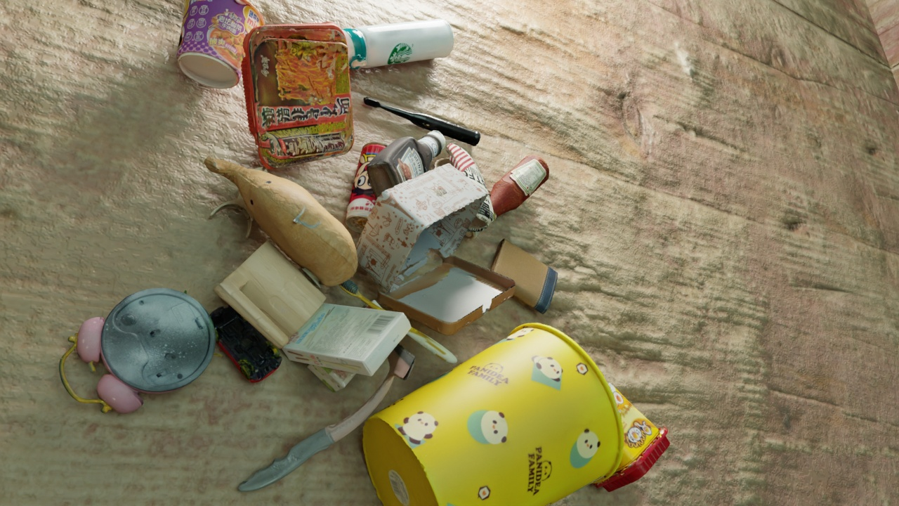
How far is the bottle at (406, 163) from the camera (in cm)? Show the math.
Edge pixels: (368, 177), (445, 138)
Real span across the line of sight ≈ 13.0 cm
Span in the image = sqrt((445 - 368)^2 + (177 - 138)^2) = 86 px
Focal length ≈ 640 px
Distance = focal length * real span / span in the image = 640 * 13.0 / 86 = 96.7 cm
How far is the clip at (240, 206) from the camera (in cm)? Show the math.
Edge pixels: (208, 218), (264, 168)
Real span across the line of sight ≈ 10.0 cm
Span in the image = sqrt((264 - 208)^2 + (218 - 168)^2) = 75 px
Distance = focal length * real span / span in the image = 640 * 10.0 / 75 = 85.3 cm
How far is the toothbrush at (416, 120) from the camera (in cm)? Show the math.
Edge pixels: (362, 99), (479, 140)
Real span across the line of sight ≈ 20.7 cm
Span in the image = sqrt((479 - 362)^2 + (140 - 99)^2) = 124 px
Distance = focal length * real span / span in the image = 640 * 20.7 / 124 = 106.8 cm
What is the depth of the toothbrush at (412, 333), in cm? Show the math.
Edge pixels: (343, 282), (456, 363)
Real span across the line of sight ≈ 18.4 cm
Span in the image = sqrt((456 - 343)^2 + (363 - 282)^2) = 139 px
Distance = focal length * real span / span in the image = 640 * 18.4 / 139 = 84.7 cm
